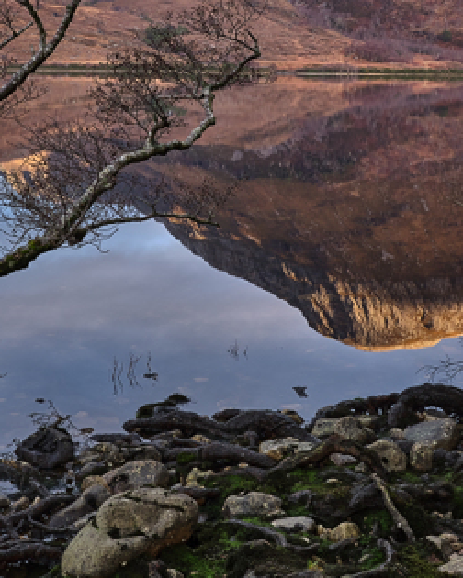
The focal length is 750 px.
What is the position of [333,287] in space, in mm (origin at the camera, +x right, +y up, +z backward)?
(2622, 89, -19870)

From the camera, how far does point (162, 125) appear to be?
11943 mm

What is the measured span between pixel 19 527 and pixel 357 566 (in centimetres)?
385

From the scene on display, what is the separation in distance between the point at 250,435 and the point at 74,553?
3.86m

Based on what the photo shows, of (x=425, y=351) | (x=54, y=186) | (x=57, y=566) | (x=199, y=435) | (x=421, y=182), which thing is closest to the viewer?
(x=57, y=566)

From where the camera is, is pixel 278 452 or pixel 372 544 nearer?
pixel 372 544

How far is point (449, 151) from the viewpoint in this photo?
141ft

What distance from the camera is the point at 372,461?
8344 mm

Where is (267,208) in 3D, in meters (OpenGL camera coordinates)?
(1.40, 3.20, -29.48)

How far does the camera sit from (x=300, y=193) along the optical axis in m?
32.3

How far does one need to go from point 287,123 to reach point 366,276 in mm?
39377

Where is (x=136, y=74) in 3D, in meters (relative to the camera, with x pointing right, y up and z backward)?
(-2.53, 5.78, -19.59)

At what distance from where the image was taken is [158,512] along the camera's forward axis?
7269mm

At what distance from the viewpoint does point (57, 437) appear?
10.9m

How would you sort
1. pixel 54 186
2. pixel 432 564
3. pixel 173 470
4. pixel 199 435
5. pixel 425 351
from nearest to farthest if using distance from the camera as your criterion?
pixel 432 564 → pixel 173 470 → pixel 199 435 → pixel 425 351 → pixel 54 186

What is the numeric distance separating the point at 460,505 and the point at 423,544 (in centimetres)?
106

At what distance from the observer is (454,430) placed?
31.3ft

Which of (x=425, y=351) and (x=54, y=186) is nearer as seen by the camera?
(x=425, y=351)

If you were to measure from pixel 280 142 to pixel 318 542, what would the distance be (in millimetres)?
43178

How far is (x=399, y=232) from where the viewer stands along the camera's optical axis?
25.8m

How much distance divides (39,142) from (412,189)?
1765cm

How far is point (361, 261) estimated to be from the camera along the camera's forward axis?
22186 millimetres

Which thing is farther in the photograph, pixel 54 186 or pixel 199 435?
pixel 54 186
